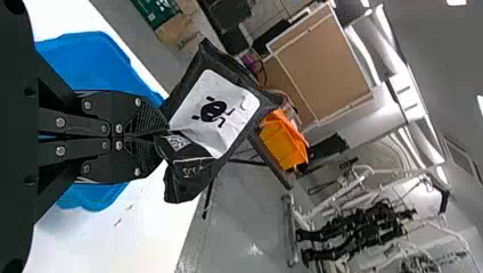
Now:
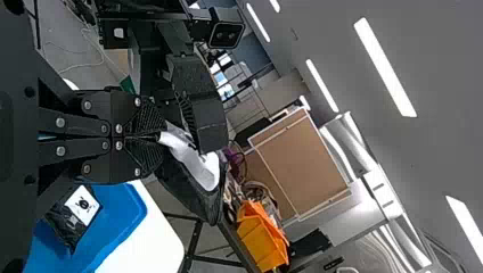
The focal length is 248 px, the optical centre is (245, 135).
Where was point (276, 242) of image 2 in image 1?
[296, 144]
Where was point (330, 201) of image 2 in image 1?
[351, 106]
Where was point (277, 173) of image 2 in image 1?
[297, 80]
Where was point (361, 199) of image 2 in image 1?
[383, 103]
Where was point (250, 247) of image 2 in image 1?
[272, 148]
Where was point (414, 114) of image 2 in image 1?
[463, 2]
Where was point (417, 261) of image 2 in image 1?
[430, 158]
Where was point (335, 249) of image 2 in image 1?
[351, 151]
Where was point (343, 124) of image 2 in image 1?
[373, 21]
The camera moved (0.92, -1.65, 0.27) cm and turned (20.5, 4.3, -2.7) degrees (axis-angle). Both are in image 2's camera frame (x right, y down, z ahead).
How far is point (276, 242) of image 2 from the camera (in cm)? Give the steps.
Same point in image 1: (296, 144)
Lens distortion: small
Without the rotation = (296, 144) rotated by (-20.5, -4.3, 2.7) degrees = (277, 240)
Disparity in y = 240 − 242 = -2 px, too small to triangulate
Estimated depth ≈ 128.8 cm
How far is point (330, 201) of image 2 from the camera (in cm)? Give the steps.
Same point in image 1: (351, 106)
Lens distortion: small
Without the rotation = (351, 106) rotated by (-20.5, -4.3, 2.7) degrees = (331, 200)
Disparity in x = 331 − 330 = 1 px, too small to triangulate
Estimated depth ≈ 348.3 cm
